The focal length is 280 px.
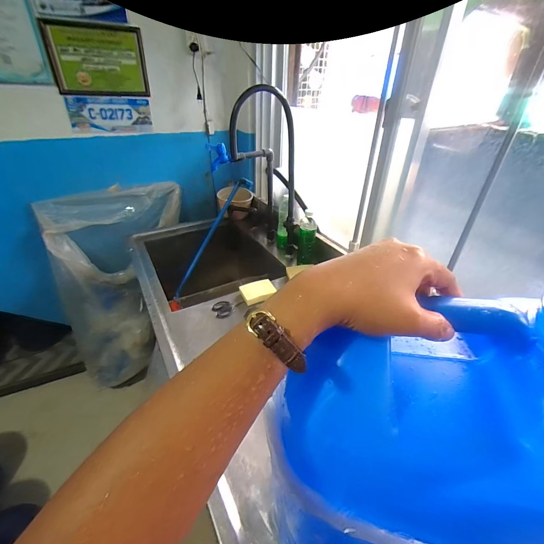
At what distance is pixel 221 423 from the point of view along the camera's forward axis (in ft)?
0.539

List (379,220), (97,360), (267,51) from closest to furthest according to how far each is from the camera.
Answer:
(379,220) → (267,51) → (97,360)

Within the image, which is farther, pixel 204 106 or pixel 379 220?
pixel 204 106

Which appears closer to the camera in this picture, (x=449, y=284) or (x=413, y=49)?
(x=449, y=284)

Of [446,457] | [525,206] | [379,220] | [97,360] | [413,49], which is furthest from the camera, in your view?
[97,360]

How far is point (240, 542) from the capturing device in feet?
1.358

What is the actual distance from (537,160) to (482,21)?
3.082 ft

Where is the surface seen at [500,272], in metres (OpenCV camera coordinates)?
(0.492, 0.001, 0.613)

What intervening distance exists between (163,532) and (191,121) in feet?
4.578

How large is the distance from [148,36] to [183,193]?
617 mm

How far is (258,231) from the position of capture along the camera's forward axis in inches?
49.73

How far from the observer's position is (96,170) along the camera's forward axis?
4.142 ft

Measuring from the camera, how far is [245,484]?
47.7cm

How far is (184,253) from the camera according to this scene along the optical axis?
132.2 cm

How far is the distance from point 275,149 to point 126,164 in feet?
2.268

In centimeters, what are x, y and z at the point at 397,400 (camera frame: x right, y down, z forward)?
(9.7, 10.0, 22.0)

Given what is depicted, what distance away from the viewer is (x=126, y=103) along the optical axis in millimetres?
1149

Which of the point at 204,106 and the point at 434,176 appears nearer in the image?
the point at 434,176

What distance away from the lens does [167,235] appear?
1.234 meters

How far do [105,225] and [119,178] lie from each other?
226 mm

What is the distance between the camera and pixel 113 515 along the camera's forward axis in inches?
5.64

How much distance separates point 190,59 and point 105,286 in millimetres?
1000

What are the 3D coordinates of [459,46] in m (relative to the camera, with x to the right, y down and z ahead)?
(0.730, -0.880, 1.110)
